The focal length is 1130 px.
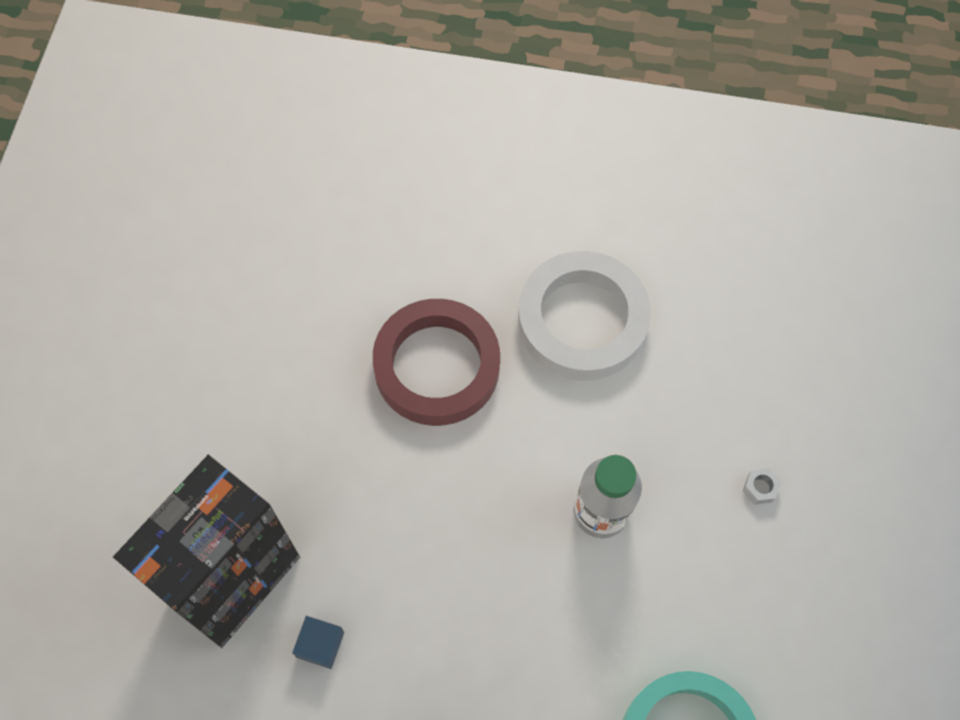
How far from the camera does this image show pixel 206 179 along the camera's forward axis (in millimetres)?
1053

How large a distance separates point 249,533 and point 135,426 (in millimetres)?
237

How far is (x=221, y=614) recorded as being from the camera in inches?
32.68

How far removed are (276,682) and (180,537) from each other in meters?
0.181

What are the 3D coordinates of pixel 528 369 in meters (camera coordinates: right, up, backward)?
(0.042, -0.008, -0.981)

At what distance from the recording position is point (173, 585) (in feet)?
2.449

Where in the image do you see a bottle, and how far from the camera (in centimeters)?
[607,496], 84.6 centimeters

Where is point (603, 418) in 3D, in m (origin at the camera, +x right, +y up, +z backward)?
(0.105, -0.050, -0.965)

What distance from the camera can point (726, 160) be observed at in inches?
42.03

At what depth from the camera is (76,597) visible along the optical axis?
0.900 meters

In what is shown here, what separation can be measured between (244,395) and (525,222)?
0.976 feet

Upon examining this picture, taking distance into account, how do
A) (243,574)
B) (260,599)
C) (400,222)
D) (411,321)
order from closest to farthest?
(243,574) → (260,599) → (411,321) → (400,222)

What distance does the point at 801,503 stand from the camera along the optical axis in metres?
0.937

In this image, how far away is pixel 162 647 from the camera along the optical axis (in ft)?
2.905

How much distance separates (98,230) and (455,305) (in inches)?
13.28

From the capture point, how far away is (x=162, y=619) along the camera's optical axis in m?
0.894

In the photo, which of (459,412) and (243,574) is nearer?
(243,574)

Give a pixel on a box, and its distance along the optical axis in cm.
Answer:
(211,551), 75.6 cm

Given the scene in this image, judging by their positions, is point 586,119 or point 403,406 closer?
point 403,406
